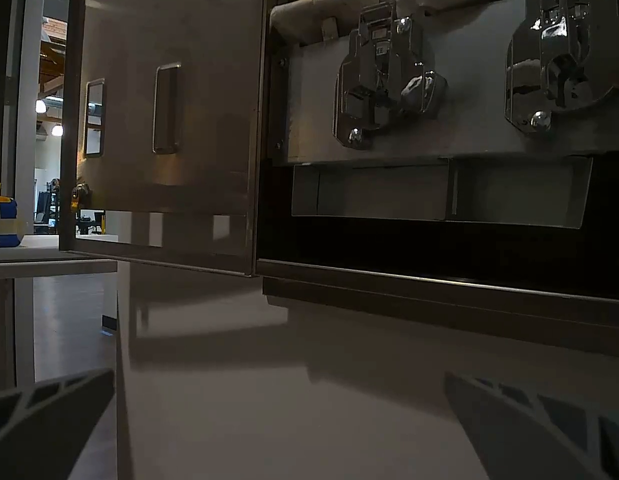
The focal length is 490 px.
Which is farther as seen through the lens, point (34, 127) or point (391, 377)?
point (34, 127)

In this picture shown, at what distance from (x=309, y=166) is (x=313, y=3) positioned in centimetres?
12.5

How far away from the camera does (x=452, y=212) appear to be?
313 millimetres

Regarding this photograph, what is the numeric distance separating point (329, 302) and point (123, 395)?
390 mm

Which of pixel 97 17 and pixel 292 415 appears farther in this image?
pixel 97 17

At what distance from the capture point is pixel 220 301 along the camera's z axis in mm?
510

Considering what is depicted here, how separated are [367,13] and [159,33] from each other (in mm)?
253

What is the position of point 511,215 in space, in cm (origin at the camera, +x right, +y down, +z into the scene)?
(12.2, -1.5, 29.1)

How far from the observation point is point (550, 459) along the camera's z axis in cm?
7.1

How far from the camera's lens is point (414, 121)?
32.9 cm

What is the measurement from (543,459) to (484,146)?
0.254 metres

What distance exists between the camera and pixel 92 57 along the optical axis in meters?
0.548

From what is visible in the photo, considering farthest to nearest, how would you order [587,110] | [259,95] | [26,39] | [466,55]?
[26,39]
[259,95]
[466,55]
[587,110]

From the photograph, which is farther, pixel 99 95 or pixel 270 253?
pixel 99 95

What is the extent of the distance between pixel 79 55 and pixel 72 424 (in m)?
0.591

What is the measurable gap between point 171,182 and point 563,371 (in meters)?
0.377

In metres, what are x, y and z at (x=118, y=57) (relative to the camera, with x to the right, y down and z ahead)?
(-0.213, -0.206, 0.523)

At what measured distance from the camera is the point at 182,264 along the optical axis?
47.1 cm

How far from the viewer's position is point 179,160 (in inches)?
18.66

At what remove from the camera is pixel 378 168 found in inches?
13.99

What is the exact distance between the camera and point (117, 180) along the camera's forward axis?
52.5 cm

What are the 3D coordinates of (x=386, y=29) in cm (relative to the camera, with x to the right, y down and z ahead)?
(5.4, -14.5, 33.1)

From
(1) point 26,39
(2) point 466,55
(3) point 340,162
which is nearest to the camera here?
(2) point 466,55
